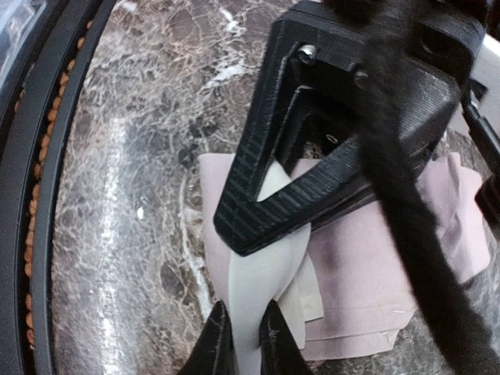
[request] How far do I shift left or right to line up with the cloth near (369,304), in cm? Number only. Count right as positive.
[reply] 6.3
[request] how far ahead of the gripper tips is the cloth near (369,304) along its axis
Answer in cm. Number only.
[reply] 1.7
